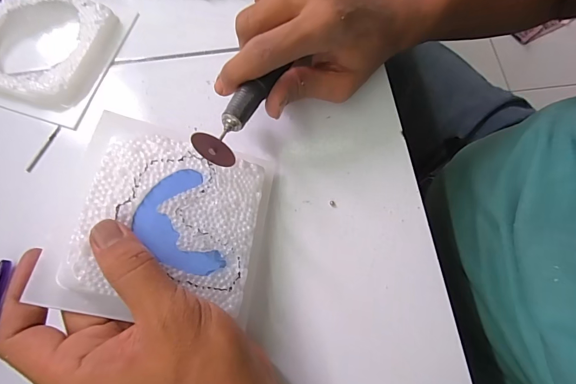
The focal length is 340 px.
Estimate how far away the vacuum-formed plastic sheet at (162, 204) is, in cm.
22.1
